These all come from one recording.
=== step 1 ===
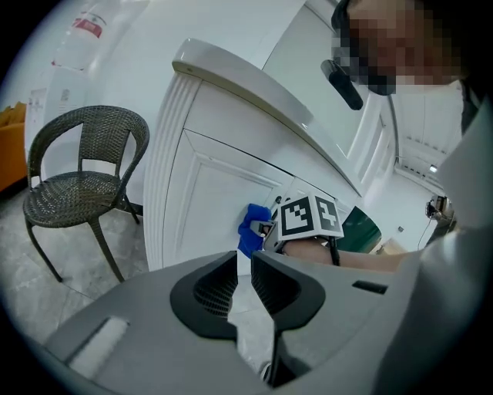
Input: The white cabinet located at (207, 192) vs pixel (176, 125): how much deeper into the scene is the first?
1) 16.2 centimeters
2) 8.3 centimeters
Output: 2
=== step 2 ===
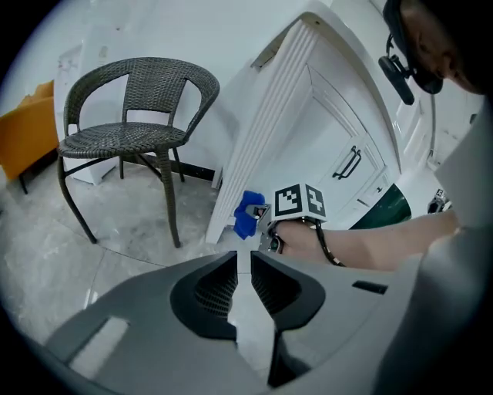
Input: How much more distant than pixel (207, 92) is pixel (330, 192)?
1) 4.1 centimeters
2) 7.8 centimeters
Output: 2
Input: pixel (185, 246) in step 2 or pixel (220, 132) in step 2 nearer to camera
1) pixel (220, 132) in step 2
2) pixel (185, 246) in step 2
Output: 2
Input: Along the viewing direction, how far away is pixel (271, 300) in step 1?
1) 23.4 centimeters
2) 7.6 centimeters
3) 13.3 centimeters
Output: 2
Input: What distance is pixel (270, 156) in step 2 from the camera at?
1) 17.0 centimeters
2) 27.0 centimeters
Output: 2
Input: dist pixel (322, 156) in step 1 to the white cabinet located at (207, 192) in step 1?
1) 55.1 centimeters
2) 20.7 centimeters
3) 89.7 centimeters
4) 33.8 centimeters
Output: 4
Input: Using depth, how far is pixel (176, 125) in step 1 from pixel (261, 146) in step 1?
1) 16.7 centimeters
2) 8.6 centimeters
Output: 1
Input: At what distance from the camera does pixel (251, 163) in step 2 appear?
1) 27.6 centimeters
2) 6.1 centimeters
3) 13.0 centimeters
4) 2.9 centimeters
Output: 1
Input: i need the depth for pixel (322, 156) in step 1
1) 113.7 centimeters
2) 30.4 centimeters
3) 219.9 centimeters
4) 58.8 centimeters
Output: 2
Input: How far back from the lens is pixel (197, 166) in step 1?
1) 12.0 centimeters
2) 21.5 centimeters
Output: 2
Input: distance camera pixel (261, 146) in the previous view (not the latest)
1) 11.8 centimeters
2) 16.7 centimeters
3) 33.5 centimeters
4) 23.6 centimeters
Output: 4
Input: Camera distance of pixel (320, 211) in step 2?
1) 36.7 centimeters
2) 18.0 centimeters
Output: 2
